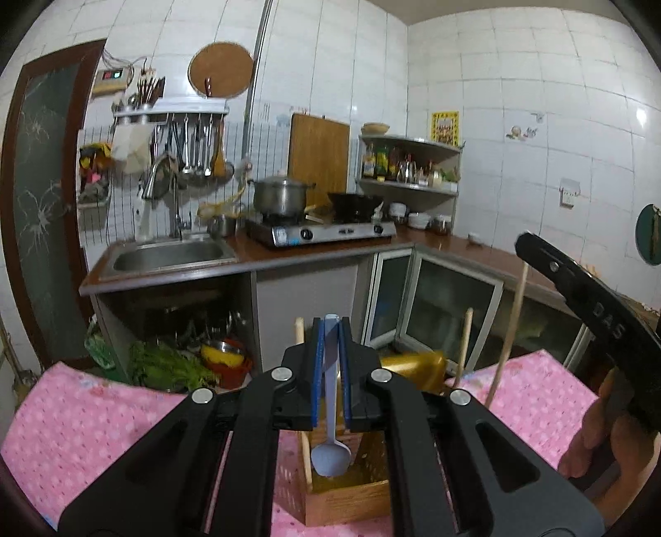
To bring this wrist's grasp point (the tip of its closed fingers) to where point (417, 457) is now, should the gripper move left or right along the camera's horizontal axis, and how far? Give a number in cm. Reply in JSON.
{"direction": "right", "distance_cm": 2.0}

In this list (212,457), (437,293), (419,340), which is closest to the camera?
(212,457)

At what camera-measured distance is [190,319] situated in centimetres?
105.5

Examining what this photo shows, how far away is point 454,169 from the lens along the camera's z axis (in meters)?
1.614

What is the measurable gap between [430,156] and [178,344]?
1966 mm

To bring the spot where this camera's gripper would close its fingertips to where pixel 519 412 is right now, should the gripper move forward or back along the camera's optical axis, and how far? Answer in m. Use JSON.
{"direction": "forward", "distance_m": 0.143}

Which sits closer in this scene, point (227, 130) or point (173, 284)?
point (173, 284)

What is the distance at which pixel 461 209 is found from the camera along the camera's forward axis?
5.389ft

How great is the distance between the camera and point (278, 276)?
3.200ft

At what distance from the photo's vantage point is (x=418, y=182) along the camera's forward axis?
158.9 cm

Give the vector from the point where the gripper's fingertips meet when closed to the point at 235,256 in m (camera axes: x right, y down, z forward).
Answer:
(-0.343, -0.060, 0.748)

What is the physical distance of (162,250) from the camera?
2.926 ft

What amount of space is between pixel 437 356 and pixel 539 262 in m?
0.117

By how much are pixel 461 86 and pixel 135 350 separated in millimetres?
2555

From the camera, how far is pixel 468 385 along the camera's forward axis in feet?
1.148

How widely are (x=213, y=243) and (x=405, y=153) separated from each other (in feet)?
4.544

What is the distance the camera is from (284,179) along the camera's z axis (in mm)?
1072

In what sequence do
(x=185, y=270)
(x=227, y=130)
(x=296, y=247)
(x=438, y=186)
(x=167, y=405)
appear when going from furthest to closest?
(x=438, y=186), (x=227, y=130), (x=296, y=247), (x=185, y=270), (x=167, y=405)

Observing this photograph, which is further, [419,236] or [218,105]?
[419,236]

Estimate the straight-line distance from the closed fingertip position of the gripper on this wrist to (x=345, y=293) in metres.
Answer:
1.135

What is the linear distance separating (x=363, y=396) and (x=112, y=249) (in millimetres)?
1252

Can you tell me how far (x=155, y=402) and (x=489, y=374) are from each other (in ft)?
1.821

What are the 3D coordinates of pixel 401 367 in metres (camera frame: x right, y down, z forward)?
(0.056, 0.082, 0.184)

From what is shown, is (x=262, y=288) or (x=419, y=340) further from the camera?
(x=419, y=340)

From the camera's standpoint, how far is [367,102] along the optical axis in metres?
1.589

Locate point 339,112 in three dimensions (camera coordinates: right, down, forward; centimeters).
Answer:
(6.3, -100.3, 149.1)

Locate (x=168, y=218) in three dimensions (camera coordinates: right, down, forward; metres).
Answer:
(-0.815, -0.224, 1.086)
